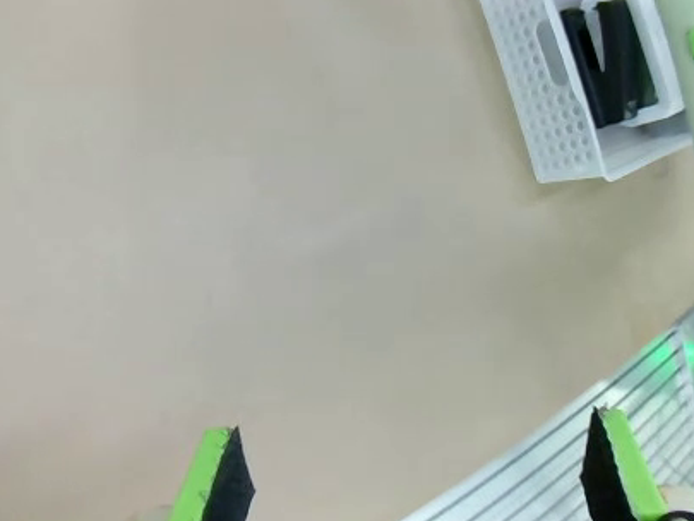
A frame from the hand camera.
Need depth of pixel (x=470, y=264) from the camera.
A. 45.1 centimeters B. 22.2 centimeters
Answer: A. 45.1 centimeters
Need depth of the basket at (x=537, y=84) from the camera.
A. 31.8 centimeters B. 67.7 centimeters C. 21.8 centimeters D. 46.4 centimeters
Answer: D. 46.4 centimeters
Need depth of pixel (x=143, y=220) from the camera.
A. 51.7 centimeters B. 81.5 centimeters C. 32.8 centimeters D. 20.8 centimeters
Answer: C. 32.8 centimeters
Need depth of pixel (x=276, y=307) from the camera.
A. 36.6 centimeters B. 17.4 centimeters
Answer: A. 36.6 centimeters
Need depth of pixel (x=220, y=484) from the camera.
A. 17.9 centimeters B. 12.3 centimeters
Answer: B. 12.3 centimeters
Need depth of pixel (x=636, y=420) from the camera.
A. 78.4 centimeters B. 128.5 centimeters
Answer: A. 78.4 centimeters
